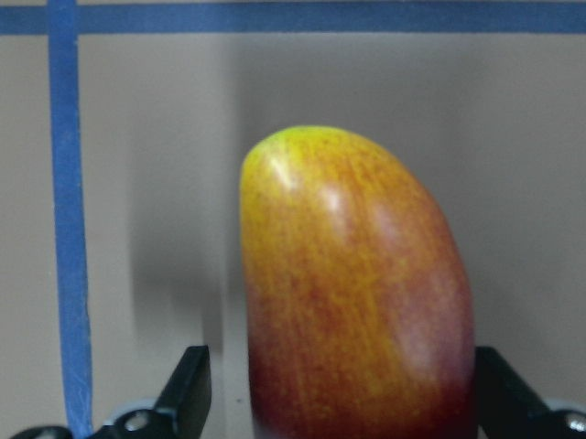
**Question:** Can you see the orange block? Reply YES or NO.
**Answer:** NO

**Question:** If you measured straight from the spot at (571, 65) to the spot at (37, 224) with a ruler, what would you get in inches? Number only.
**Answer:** 7.6

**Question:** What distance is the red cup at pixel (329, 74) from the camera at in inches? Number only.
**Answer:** no red cup visible

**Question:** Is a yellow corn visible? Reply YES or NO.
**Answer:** NO

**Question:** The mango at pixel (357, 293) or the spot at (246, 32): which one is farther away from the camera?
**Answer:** spot at (246, 32)

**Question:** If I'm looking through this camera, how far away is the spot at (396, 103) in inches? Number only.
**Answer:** 5.7

